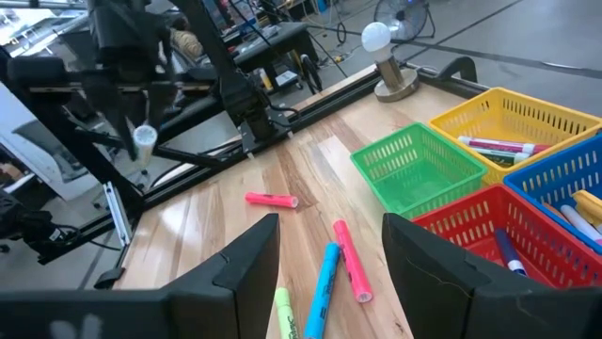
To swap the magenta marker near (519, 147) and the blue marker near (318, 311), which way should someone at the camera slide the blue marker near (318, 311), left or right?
right
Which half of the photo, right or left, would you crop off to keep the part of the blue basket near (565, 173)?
left
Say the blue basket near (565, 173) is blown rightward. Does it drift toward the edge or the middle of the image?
the edge
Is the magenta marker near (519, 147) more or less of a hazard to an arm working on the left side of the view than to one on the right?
less
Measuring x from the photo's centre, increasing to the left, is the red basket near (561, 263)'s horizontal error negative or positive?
negative
